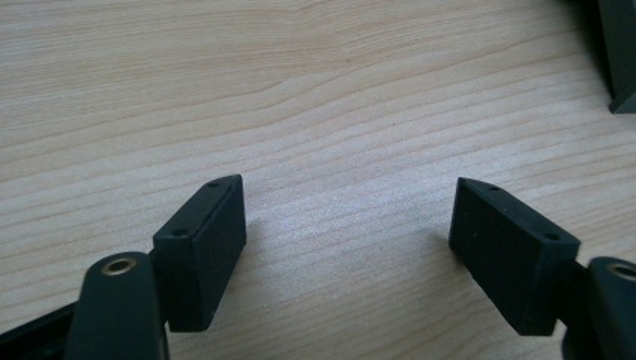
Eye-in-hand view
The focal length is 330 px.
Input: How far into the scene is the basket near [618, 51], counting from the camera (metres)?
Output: 0.136
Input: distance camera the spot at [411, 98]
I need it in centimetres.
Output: 14.1
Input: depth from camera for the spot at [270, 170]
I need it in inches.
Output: 4.9
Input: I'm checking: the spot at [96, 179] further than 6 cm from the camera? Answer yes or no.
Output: yes
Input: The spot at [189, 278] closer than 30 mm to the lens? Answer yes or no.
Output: no
